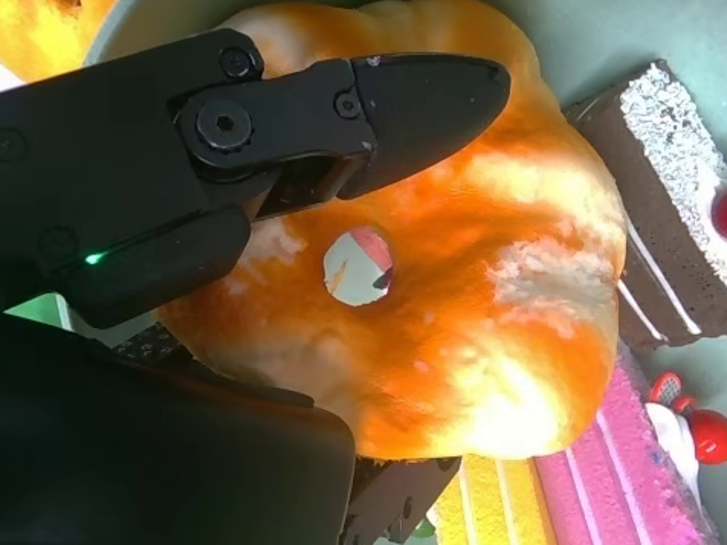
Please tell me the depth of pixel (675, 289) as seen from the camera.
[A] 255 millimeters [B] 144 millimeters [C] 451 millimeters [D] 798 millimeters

B

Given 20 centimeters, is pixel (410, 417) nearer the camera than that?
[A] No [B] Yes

B

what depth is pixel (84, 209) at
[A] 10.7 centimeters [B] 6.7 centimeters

B

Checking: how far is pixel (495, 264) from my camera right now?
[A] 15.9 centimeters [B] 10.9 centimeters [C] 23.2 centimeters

B

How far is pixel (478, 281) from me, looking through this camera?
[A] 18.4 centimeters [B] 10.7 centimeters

B

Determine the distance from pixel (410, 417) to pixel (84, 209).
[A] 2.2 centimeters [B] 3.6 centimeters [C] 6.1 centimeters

C

